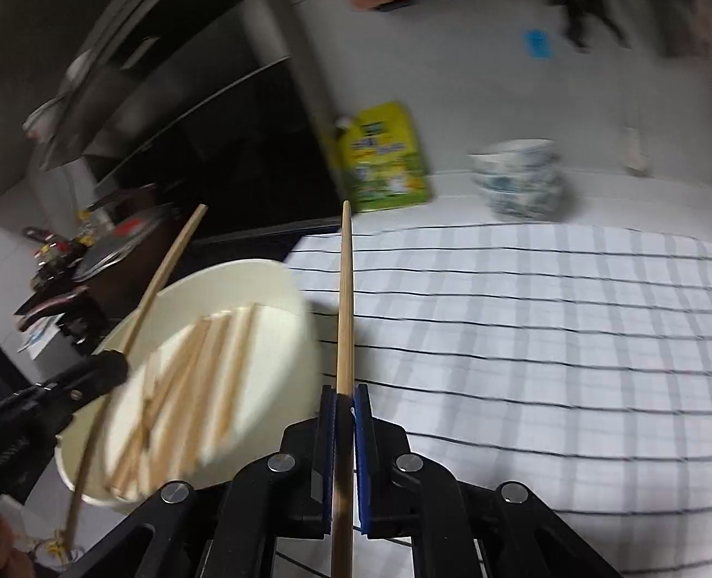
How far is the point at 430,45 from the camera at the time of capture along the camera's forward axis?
0.399 metres

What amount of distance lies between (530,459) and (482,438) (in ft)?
0.124

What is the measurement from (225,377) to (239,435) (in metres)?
0.141

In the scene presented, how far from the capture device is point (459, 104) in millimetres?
443

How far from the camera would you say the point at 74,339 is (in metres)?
0.617

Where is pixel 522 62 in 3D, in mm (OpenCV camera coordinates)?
(240, -331, 357)

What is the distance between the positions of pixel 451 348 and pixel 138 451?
1.004 ft

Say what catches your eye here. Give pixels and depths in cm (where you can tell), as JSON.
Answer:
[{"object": "checked cloth", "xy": [560, 357], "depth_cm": 23.3}, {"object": "bowl", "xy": [286, 297]}]

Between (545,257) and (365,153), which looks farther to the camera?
(365,153)

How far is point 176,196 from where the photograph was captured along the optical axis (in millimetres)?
708

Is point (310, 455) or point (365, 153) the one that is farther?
point (365, 153)

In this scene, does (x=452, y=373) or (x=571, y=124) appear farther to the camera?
(x=571, y=124)

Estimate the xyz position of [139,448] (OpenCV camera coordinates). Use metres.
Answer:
(-0.204, 0.146, 0.242)

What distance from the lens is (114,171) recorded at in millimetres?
741

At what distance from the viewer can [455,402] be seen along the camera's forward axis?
0.772 feet

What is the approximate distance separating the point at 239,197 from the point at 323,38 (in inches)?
13.89

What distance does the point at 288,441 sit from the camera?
0.289 ft

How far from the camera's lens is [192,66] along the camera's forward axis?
0.466m
